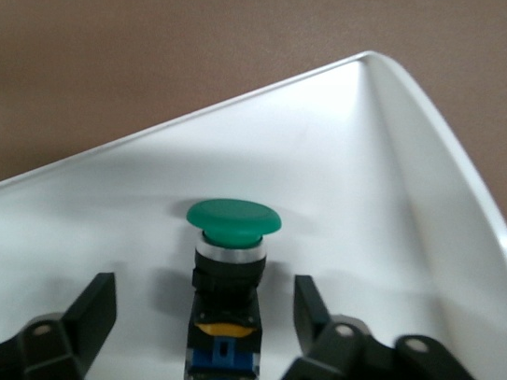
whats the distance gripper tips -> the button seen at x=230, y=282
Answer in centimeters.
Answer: 1.9 cm
